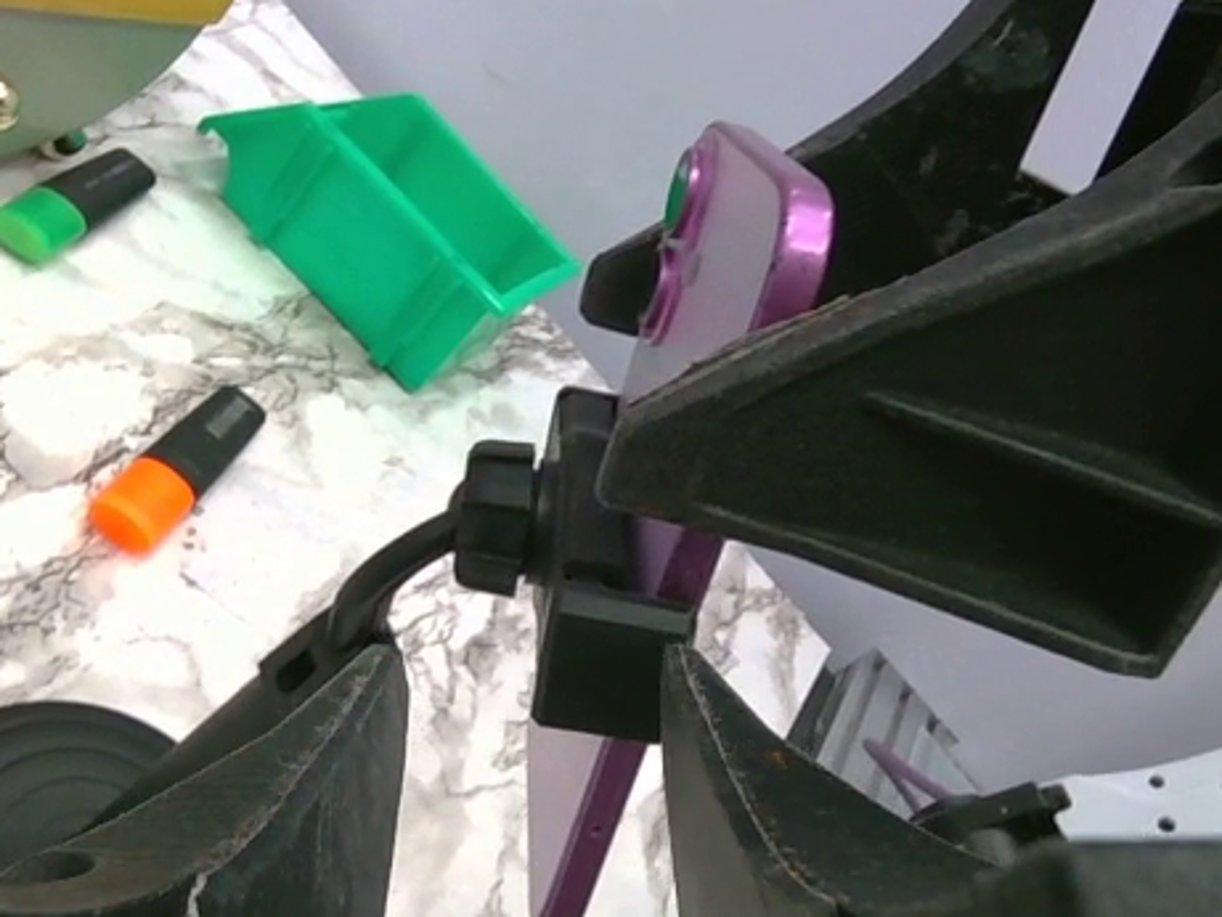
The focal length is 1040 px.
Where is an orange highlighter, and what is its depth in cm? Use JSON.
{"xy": [152, 499], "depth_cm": 38.2}
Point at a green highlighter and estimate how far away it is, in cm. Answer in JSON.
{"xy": [38, 223], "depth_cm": 42.5}
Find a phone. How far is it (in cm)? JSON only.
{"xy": [746, 223], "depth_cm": 14.9}
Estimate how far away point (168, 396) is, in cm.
44.2
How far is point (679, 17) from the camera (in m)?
0.669
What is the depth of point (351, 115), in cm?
58.6
